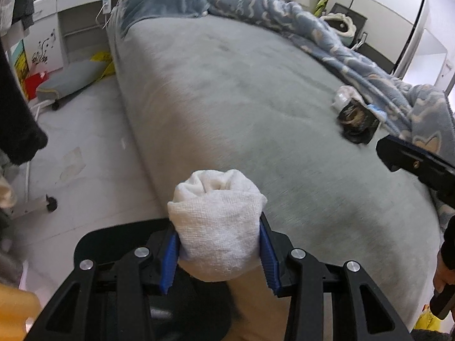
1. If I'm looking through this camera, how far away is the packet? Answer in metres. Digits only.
0.252
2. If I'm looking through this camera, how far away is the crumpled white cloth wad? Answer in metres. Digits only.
0.096
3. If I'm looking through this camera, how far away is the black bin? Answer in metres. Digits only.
0.379
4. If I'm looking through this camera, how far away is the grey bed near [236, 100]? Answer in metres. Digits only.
0.264
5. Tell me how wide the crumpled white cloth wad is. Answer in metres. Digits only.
0.046
